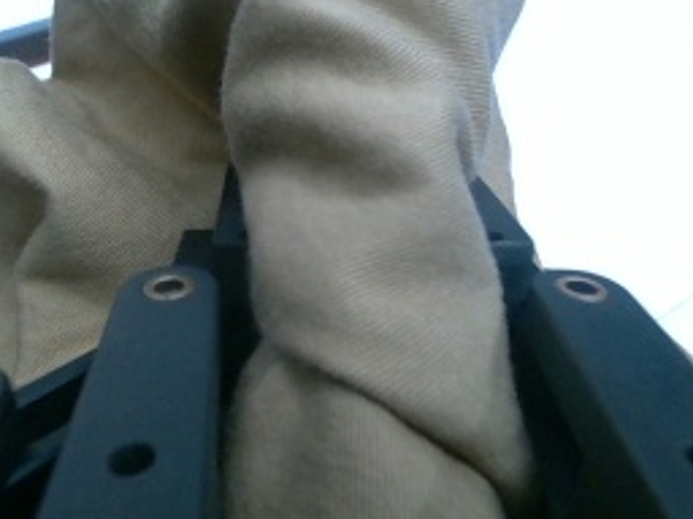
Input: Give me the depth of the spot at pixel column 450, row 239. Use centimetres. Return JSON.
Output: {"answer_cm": 7.3}
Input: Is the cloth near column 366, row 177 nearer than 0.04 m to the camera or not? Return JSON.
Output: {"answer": false}
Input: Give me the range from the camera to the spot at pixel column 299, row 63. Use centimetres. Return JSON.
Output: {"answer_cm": 7.9}
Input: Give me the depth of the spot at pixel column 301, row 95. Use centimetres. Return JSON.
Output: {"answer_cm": 7.7}
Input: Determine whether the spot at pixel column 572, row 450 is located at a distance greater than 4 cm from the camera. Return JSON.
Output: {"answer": true}
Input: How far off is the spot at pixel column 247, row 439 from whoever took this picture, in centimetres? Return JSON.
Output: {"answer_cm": 6.9}
